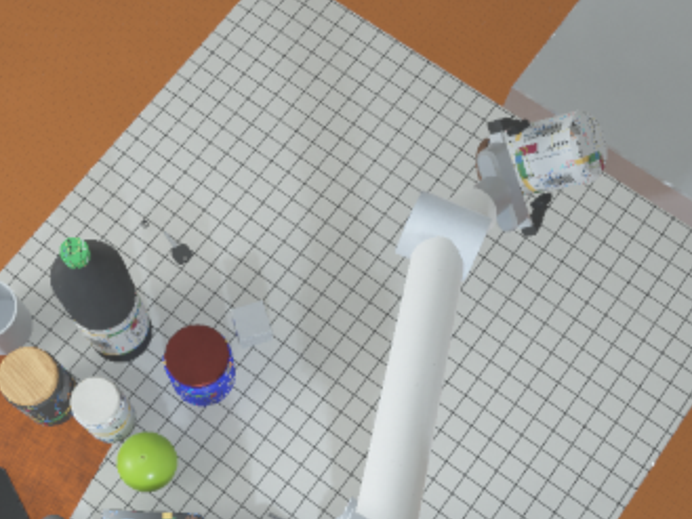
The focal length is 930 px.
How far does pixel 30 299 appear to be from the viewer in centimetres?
127.7

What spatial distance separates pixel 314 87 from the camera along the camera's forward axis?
142.5 cm

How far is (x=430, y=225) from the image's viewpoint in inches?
38.00

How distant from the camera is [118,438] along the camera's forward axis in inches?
46.81

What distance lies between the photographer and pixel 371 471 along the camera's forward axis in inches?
32.32

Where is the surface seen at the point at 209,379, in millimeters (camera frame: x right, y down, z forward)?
(-170, 149, 1142)

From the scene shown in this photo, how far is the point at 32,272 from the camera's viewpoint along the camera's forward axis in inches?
50.86

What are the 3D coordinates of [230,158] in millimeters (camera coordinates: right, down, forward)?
(-171, -147, 1374)

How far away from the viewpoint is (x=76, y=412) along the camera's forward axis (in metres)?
1.10

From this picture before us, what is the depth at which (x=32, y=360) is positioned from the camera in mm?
1106

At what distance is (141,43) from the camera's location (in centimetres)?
244.0
